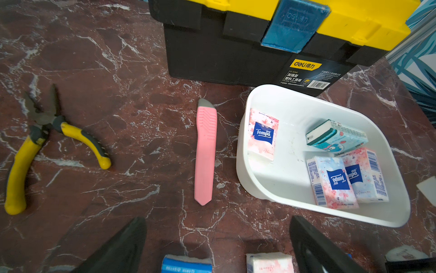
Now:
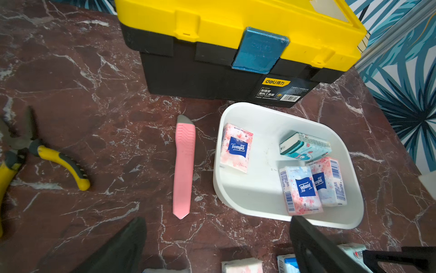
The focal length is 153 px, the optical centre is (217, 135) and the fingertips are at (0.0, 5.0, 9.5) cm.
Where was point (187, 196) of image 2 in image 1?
[209, 182]
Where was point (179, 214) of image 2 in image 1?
[201, 201]
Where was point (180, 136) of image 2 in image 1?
[201, 120]
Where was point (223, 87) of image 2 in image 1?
[247, 70]
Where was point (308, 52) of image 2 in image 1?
[350, 26]
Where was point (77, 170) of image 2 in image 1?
[98, 148]
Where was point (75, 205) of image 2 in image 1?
[95, 184]
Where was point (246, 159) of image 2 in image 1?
[273, 146]
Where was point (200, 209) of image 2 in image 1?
[223, 197]
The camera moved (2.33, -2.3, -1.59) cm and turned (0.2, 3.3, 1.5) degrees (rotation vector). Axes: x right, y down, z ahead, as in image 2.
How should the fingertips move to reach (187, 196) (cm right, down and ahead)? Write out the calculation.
In image 1: (209, 182)
Lens distortion: small
Corrected for the turn = (209, 182) rotated by (-0.2, -3.3, -1.5) degrees = (201, 183)
Shift in x = 201 - 187 = 14 px
Pixels from centre = 201 - 217 = -16 px
Depth = (focal length × move right - pixels from centre × move ahead) / shift = (153 × 2.33 - (-16) × (-1.59)) / 14 = (356.49 - 25.44) / 14 = 331.05 / 14 = 23.6 cm
Right of the camera ≈ -4.6 cm
Down from the camera ≈ 8.7 cm
Offset = (right, down, depth) - fingertips = (-4.6, 8.7, 23.6) - (0.0, 5.0, 9.5) = (-4.6, 3.7, 14.1) cm
If I closed now, would that point be between the fingertips? no
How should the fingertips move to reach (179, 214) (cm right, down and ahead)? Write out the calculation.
In image 1: (201, 201)
Lens distortion: small
Corrected for the turn = (201, 201) rotated by (-0.2, -3.3, -1.5) degrees = (194, 203)
Shift in x = 194 - 179 = 15 px
Pixels from centre = 194 - 217 = -23 px
Depth = (focal length × move right - pixels from centre × move ahead) / shift = (153 × 2.33 - (-23) × (-1.59)) / 15 = (356.49 - 36.57) / 15 = 319.92 / 15 = 21.3 cm
Right of the camera ≈ -5.3 cm
Down from the camera ≈ 10.3 cm
Offset = (right, down, depth) - fingertips = (-5.3, 10.3, 21.3) - (0.0, 5.0, 9.5) = (-5.3, 5.3, 11.8) cm
If I closed now, would that point be between the fingertips? no
